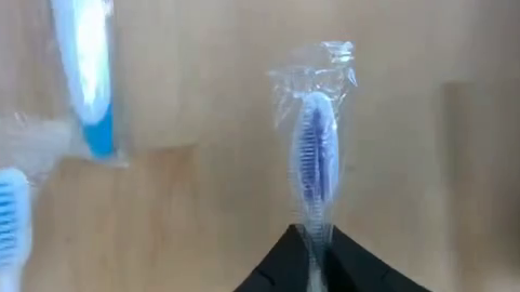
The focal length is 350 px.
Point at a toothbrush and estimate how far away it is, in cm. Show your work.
Position in the image: (85, 89)
Edges: (66, 77), (110, 70)
Size in the image = sqrt((110 - 66)^2 + (77 - 70)^2) = 45 px
Actual size: about 1.4 cm
Distance from the camera = focal length * actual size / size in the image = 350 * 1.4 / 45 = 10.9 cm
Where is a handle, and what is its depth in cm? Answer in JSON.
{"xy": [9, 278], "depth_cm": 11.8}
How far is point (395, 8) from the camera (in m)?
0.125
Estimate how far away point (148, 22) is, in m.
0.117
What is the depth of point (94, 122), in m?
0.117
